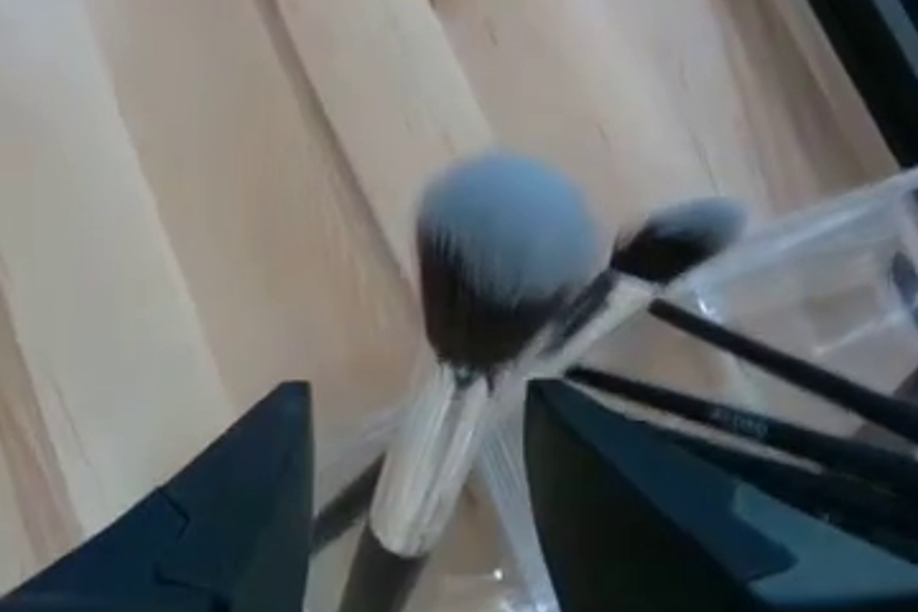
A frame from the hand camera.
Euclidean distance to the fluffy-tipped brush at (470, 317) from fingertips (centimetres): 2.1
